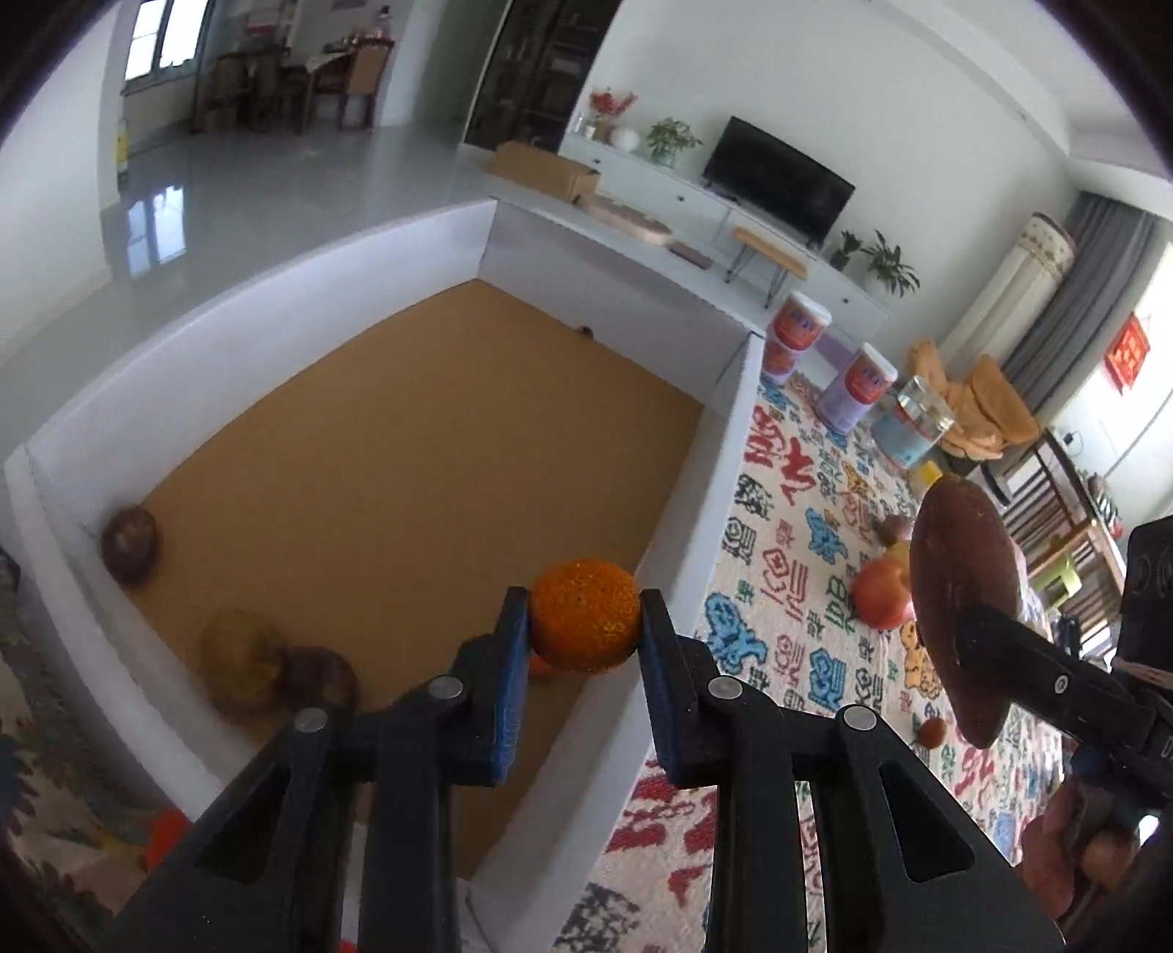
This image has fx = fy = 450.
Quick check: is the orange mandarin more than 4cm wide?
No
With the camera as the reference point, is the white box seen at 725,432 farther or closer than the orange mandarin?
Farther
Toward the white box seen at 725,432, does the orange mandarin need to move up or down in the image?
Up
